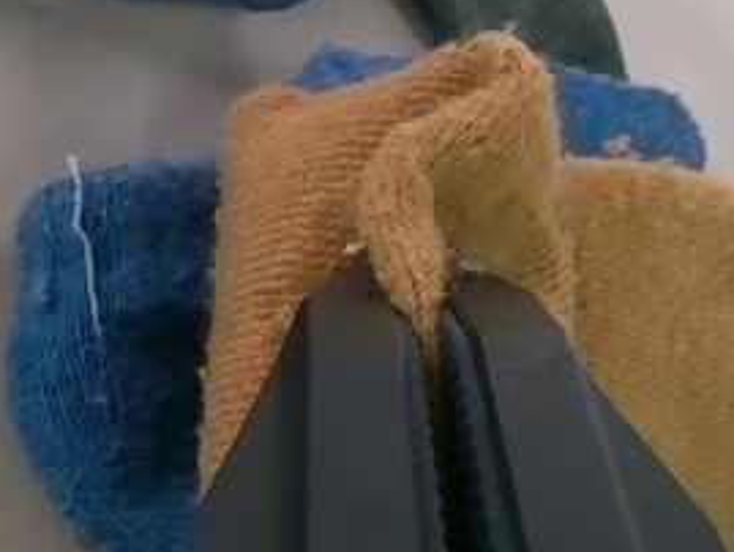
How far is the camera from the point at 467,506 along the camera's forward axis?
70mm

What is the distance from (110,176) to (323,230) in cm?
3.6

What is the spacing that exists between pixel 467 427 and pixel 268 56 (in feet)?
0.397

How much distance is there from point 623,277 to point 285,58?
0.078 meters

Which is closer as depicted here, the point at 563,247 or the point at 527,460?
the point at 527,460

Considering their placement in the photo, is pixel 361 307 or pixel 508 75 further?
pixel 508 75

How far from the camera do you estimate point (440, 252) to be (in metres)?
0.092

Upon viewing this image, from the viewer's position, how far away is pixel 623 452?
0.235ft

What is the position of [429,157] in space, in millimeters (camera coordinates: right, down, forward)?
(6, -11, 97)

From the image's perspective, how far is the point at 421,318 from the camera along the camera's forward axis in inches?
3.36

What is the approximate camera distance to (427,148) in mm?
97

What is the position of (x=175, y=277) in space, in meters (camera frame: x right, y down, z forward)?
(-0.023, 0.000, 0.127)

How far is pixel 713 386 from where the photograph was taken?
139 mm

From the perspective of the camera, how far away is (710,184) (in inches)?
5.62

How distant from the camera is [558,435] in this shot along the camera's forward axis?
71 mm

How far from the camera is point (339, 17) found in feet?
0.668

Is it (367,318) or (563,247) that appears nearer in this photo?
(367,318)

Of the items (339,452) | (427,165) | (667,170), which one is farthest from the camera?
(667,170)

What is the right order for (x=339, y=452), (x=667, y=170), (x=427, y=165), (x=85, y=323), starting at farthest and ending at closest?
(x=667, y=170)
(x=85, y=323)
(x=427, y=165)
(x=339, y=452)

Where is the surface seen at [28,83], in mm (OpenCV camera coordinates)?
(-46, -26, 141)

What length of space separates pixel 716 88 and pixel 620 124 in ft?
0.639

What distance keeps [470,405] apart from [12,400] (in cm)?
6.3
